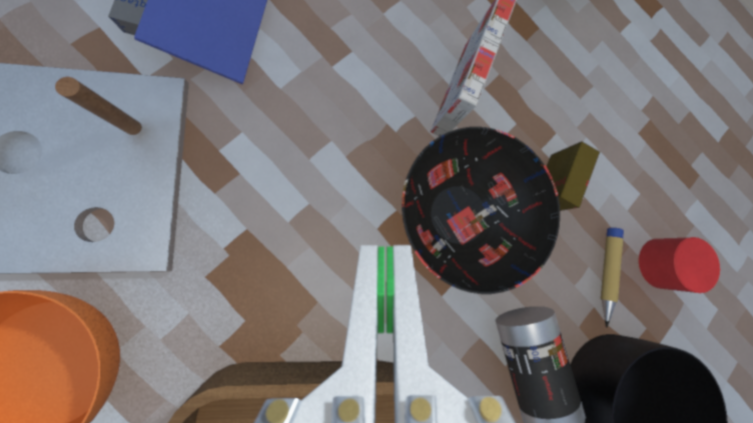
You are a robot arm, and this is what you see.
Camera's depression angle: 80 degrees
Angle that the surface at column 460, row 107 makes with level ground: 90 degrees
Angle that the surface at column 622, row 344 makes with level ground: 88 degrees
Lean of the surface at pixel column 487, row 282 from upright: 26 degrees
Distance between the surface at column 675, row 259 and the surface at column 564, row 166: 12.3 centimetres
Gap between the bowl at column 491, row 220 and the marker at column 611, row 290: 9.2 centimetres
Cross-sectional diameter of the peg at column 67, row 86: 1.2 centimetres
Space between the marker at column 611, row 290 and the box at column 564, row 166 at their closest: 5.8 centimetres
